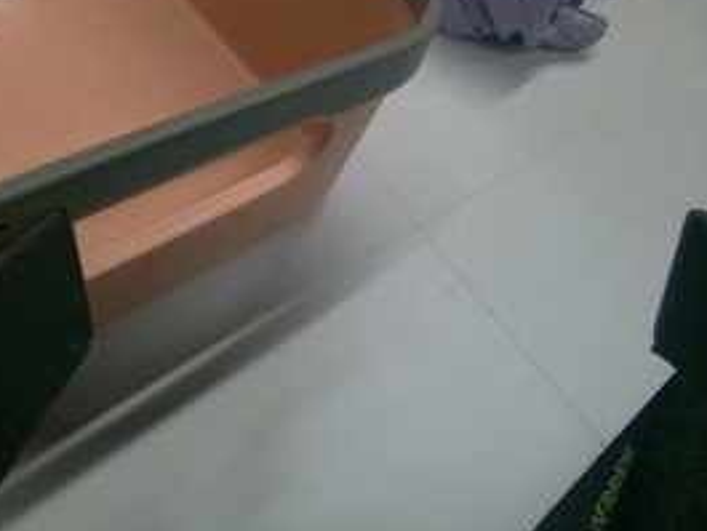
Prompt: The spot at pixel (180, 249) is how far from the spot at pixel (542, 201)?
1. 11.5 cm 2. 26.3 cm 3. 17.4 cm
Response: 3

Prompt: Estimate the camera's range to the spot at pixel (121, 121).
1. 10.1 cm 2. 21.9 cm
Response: 2

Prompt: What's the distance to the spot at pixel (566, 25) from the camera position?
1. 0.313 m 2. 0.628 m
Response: 1

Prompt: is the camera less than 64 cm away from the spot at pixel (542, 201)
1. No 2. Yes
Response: 2

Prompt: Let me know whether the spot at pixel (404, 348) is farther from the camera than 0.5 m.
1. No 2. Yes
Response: 1

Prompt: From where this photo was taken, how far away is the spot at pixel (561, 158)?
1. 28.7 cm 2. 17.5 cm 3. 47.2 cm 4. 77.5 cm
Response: 1

